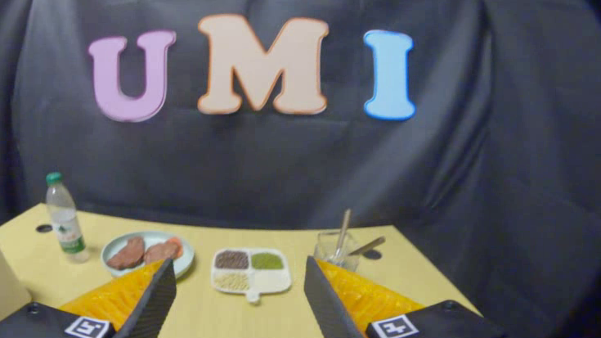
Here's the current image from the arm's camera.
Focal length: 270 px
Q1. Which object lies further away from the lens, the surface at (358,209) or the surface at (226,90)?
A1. the surface at (358,209)

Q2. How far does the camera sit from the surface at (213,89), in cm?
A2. 68.0 cm

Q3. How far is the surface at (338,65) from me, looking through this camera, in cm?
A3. 72.2 cm

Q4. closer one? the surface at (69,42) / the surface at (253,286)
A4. the surface at (253,286)

